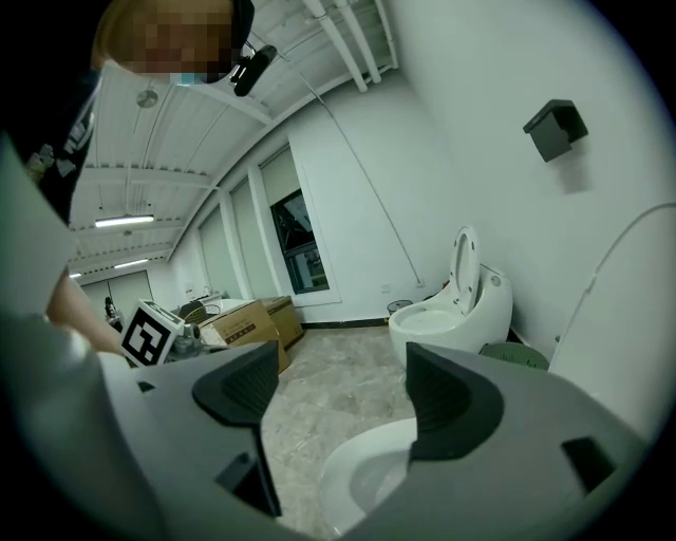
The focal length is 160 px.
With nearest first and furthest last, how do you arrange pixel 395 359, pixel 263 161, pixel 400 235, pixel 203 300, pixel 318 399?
pixel 318 399
pixel 395 359
pixel 400 235
pixel 263 161
pixel 203 300

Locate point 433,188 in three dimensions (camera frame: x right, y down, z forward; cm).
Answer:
(79.9, -64.9, 118.8)

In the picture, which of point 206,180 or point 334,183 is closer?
point 334,183

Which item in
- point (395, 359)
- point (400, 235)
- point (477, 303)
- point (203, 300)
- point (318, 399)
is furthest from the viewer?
point (203, 300)

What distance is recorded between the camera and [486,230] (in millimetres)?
905

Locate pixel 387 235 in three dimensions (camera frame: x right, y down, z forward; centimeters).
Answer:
(43.0, -26.8, 143.6)

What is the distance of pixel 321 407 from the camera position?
0.762 metres

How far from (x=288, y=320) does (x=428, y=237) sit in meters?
1.651

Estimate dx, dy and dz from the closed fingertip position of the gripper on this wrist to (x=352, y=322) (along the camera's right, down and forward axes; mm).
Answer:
(136, 606, 1614)

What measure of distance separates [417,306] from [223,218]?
10.552 feet

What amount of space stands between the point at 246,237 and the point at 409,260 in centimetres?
244.0

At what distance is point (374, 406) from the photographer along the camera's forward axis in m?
0.696

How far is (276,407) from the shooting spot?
79.0 centimetres

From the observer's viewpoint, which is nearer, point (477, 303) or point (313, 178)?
point (477, 303)

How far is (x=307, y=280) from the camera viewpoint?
223.6 centimetres

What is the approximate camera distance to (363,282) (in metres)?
1.609

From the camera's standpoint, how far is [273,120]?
149.0 cm

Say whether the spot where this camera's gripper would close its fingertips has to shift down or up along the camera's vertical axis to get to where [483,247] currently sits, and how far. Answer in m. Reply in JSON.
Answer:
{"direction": "up", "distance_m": 0.181}

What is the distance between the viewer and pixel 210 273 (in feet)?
10.333

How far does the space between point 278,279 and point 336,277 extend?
0.924 meters

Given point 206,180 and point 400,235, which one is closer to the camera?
point 400,235

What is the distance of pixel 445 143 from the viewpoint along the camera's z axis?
3.467 ft

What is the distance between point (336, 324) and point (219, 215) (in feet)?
9.940

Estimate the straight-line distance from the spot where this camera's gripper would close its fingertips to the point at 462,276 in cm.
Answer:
93.8

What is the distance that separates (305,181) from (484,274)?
1.826 meters

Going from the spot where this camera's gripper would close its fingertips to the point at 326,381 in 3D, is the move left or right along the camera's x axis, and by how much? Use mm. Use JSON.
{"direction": "left", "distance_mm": 91}

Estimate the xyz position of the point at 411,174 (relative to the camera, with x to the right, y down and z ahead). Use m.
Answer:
(0.628, -0.792, 1.245)
